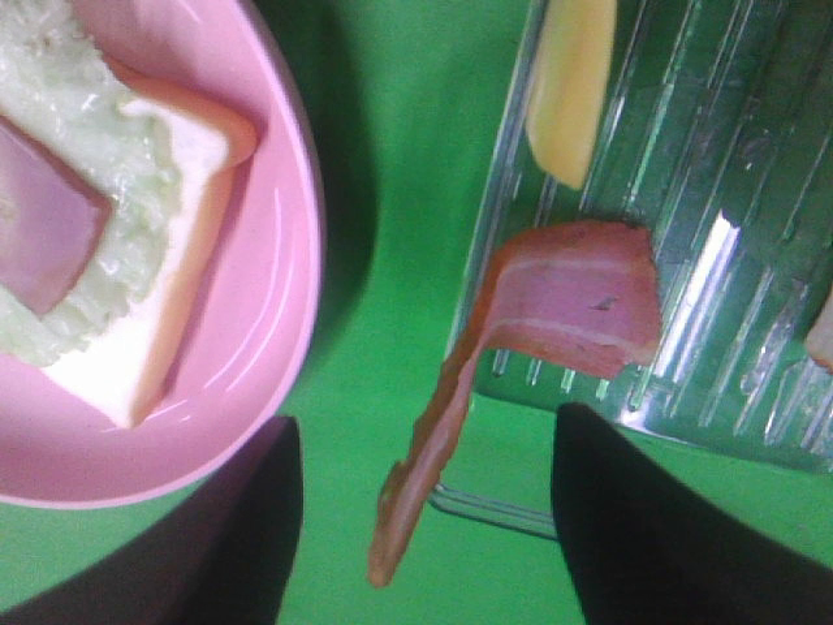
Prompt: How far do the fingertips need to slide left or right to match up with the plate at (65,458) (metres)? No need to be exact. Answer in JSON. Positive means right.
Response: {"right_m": -0.12}

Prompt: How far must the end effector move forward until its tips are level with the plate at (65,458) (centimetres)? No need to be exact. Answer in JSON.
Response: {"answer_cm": 9}

